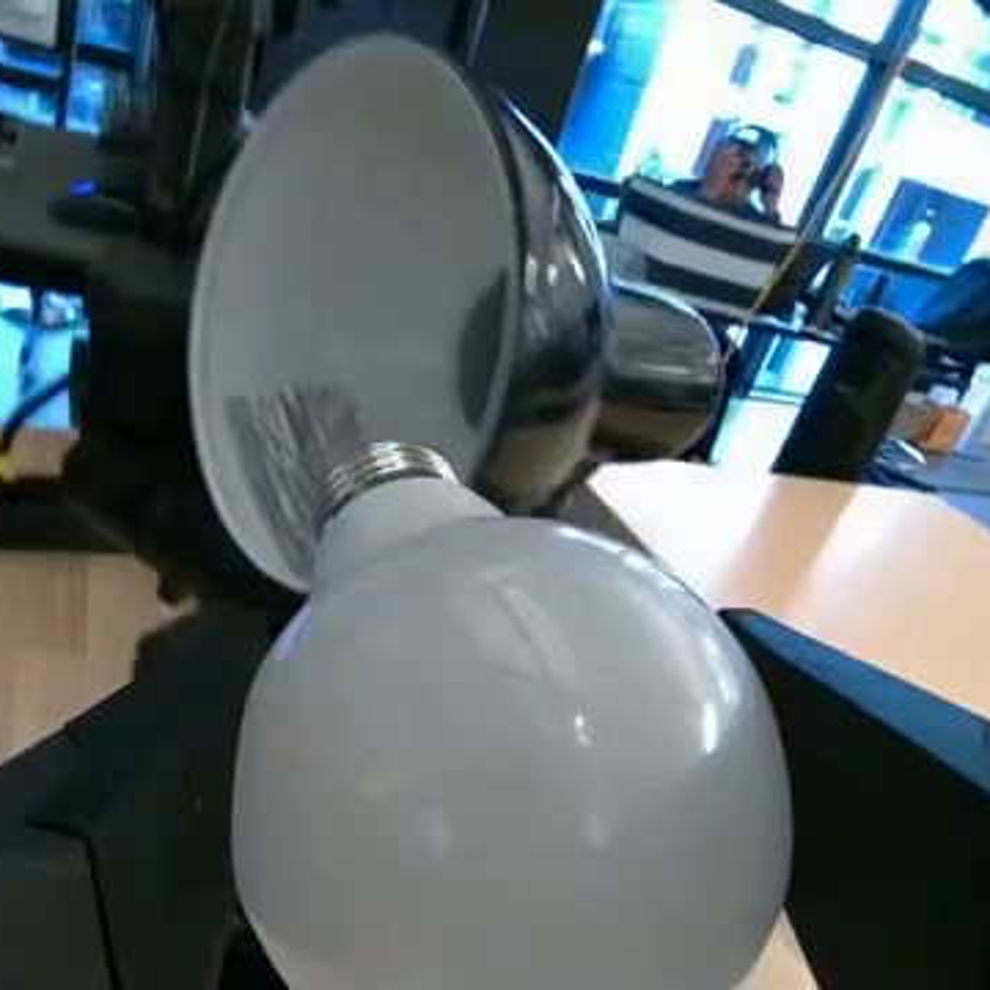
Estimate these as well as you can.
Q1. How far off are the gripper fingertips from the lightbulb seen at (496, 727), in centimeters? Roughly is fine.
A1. 4

